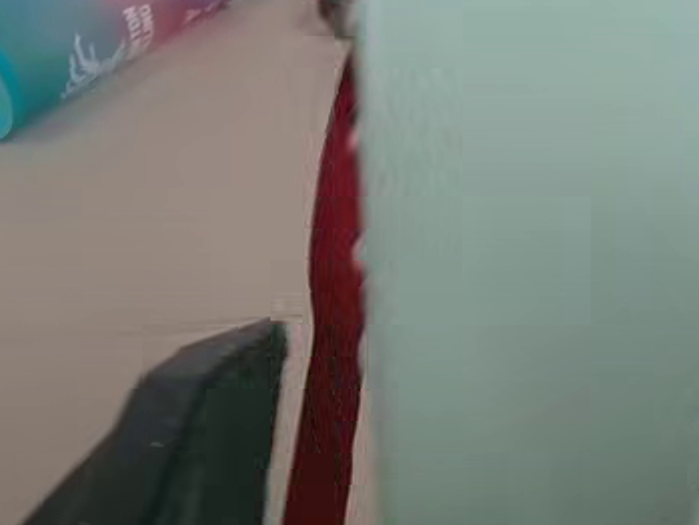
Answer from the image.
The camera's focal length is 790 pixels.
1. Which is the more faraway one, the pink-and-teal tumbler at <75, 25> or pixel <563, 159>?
pink-and-teal tumbler at <75, 25>
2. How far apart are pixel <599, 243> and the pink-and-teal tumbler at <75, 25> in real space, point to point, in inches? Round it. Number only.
18
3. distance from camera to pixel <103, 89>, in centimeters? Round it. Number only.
50
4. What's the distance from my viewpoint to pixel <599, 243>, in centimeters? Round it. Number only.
6
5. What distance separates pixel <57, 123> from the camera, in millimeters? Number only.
465
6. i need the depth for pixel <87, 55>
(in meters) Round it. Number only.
0.47
